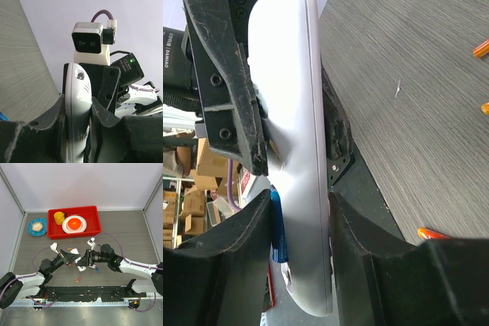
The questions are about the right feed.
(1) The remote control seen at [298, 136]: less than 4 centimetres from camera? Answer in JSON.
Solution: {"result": false}
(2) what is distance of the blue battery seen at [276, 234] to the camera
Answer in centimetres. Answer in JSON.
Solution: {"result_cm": 12.2}
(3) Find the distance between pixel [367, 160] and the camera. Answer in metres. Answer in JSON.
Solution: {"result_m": 0.373}
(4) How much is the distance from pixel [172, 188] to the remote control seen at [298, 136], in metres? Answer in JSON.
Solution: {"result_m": 4.492}
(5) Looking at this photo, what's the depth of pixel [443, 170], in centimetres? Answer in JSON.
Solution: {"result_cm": 27.3}
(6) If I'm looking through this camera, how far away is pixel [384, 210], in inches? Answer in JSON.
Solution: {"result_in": 13.2}
